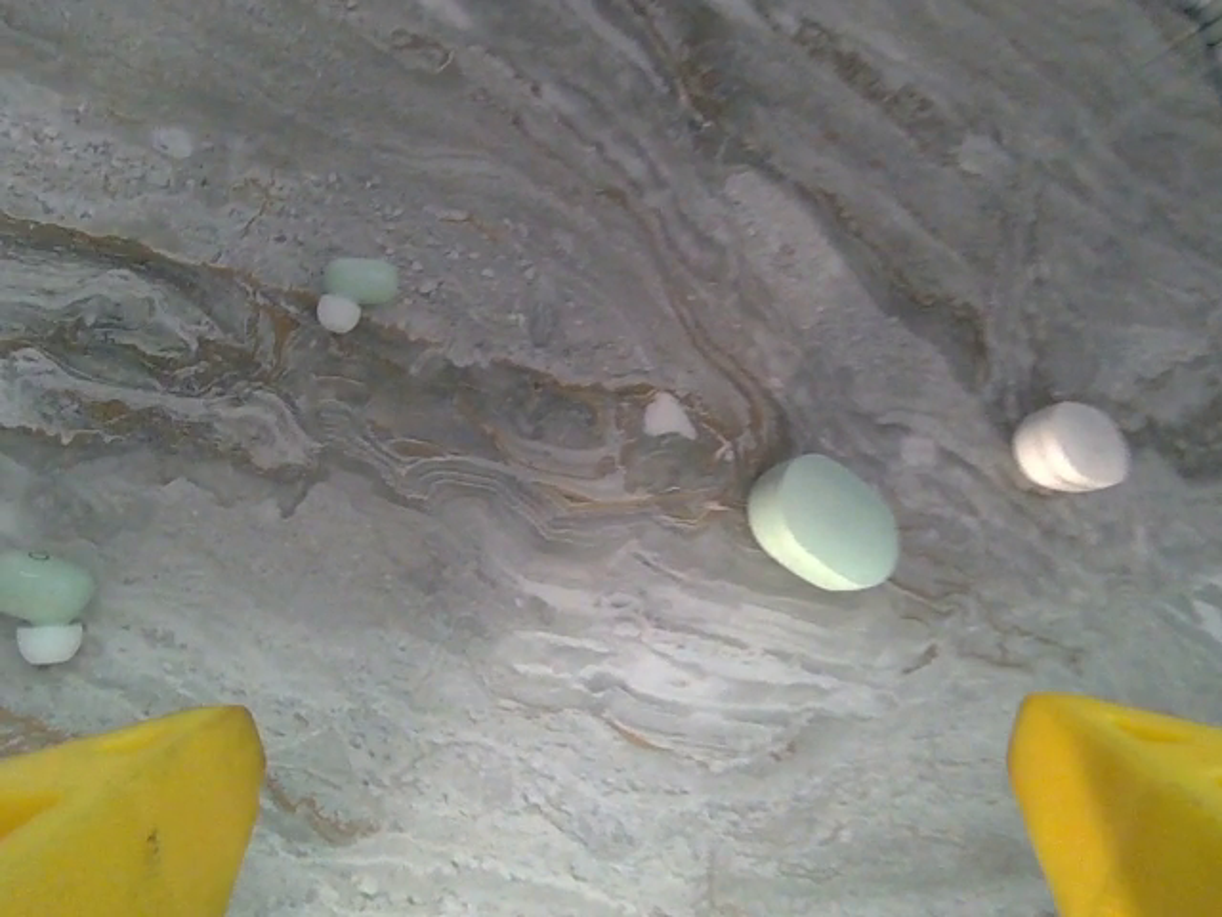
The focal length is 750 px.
[request] Say which is more distant from the camera: the grey veined marble tabletop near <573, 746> or the mint-green pebble-shaped case near <823, 522>.
[reply] The mint-green pebble-shaped case is the more distant one.
[request] width of the white oval case near <1070, 447>? No need to be exact.
[reply] 0.06 m or so.
[request] Is the breadth of the mint-green pebble-shaped case near <823, 522> smaller than 0.094 m? Return a boolean.
[reply] true
[request] What distance separates the white oval case near <1070, 447> from the camera? No need to be exact.
[reply] It's 0.35 m away.
[request] What's the spatial distance between the mint-green pebble-shaped case near <823, 522> and the white oval case near <1070, 447>? No need to be exact.
[reply] I get 0.17 m.
